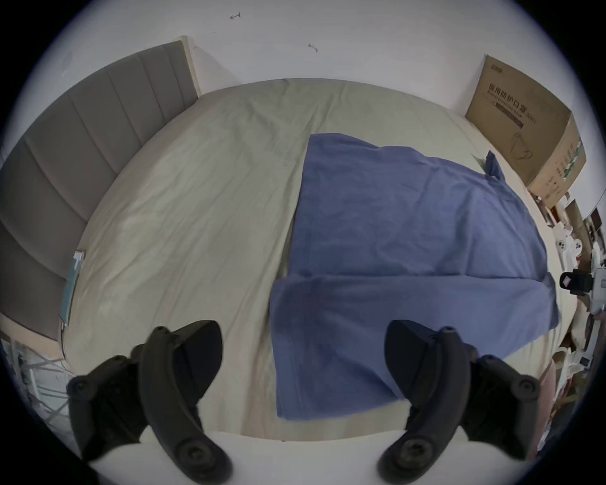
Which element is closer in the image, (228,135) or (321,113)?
(228,135)

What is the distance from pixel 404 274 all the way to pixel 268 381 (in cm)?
16.7

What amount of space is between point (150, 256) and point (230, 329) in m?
0.15

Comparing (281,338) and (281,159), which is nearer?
(281,338)

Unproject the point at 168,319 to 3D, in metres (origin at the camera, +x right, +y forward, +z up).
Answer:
(-0.145, 0.146, -0.081)

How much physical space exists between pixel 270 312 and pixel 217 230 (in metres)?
0.11

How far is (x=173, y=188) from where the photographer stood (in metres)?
0.24

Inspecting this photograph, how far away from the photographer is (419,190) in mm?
225

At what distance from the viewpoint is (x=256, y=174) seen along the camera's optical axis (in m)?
0.24

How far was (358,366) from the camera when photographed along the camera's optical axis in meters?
0.13

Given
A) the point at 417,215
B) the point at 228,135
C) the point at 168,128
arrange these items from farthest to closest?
the point at 168,128
the point at 228,135
the point at 417,215

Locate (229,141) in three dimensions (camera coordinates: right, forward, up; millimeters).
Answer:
(-142, 294, 198)

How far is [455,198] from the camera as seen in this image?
0.22 m

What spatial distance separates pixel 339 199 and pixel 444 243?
15.0 cm

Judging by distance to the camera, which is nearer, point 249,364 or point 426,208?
point 249,364

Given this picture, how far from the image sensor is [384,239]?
0.19 meters

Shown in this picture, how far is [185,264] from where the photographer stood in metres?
0.18

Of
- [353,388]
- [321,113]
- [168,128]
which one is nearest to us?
[353,388]

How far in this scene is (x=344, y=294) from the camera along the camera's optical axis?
0.16m

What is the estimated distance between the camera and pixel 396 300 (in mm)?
153

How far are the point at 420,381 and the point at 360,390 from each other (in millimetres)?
96

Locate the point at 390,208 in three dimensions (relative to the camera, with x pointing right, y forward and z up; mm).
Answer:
(111, 208, 45)

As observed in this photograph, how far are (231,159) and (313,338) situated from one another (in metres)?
0.28
